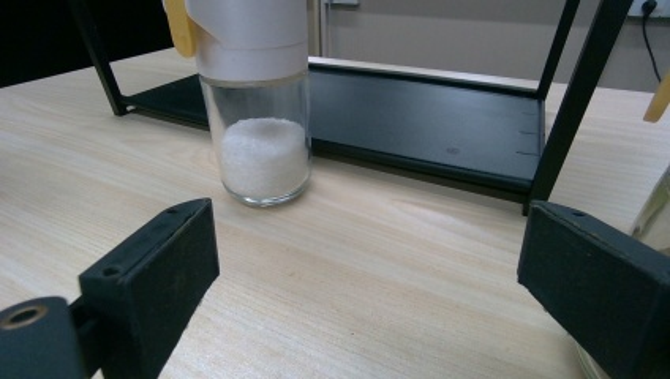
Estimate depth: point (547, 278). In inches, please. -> 3.2 inches
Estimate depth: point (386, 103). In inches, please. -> 13.4 inches
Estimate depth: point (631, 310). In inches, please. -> 2.4 inches
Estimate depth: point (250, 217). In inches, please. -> 8.3 inches
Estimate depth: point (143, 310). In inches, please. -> 2.4 inches
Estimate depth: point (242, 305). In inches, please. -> 6.2 inches
